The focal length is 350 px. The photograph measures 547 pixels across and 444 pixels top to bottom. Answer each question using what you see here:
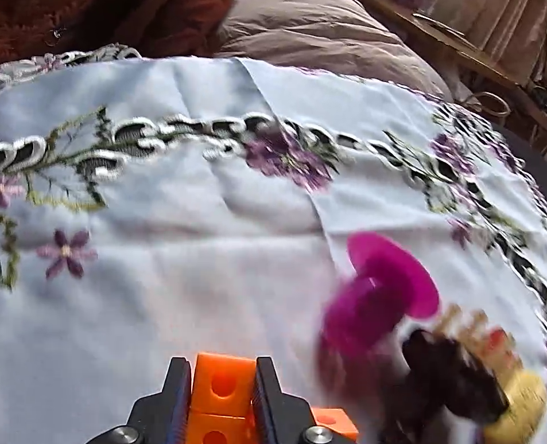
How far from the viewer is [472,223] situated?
0.881 ft

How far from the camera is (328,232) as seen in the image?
0.20 meters

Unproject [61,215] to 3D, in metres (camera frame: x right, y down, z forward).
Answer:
(-0.103, -0.006, 0.151)

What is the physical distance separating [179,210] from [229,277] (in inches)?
1.76

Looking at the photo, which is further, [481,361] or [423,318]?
[423,318]

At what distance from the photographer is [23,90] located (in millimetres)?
210

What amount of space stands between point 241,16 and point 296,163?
14.44 inches

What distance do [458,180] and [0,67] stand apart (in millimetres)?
423

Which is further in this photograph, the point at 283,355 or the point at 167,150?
the point at 167,150

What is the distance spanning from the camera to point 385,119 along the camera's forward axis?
32.7cm

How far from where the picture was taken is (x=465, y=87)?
0.96m

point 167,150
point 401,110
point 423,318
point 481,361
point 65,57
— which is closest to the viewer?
point 481,361

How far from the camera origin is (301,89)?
30.6 cm

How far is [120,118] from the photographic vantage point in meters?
0.21

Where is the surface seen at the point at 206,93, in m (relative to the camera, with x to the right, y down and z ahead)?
(-0.048, -0.100, 0.257)

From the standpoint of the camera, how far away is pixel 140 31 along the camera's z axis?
0.41 meters

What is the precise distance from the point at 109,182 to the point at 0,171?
69mm

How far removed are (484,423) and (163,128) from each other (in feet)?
0.79

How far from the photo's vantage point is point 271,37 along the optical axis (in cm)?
44.5

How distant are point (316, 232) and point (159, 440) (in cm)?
14.8

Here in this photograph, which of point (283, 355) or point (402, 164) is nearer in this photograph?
point (283, 355)

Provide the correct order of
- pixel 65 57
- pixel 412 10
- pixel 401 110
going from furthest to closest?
1. pixel 412 10
2. pixel 401 110
3. pixel 65 57

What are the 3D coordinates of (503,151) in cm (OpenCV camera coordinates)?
(33.0, -11.1, 42.2)
